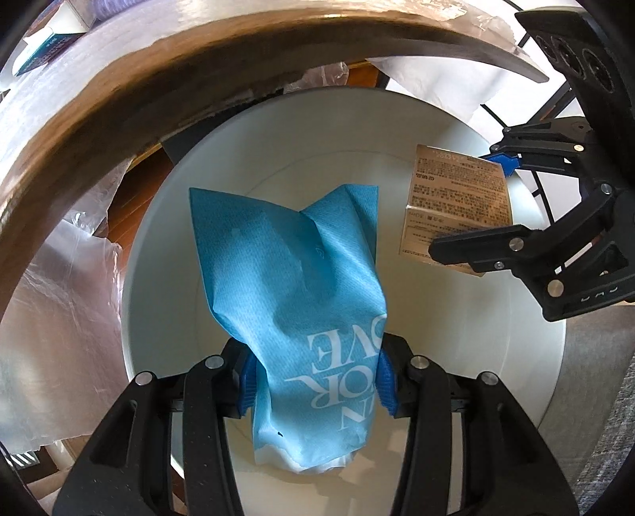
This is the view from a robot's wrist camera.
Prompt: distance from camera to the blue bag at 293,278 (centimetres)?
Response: 7.8 cm.

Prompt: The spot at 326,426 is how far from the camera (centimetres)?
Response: 7.8 cm.

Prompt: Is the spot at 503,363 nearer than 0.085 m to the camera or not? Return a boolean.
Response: False

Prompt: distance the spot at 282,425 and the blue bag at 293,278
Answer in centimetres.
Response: 5.6 cm.

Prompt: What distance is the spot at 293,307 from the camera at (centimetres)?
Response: 7.6 cm.

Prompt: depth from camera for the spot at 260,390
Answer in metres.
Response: 0.081 m.

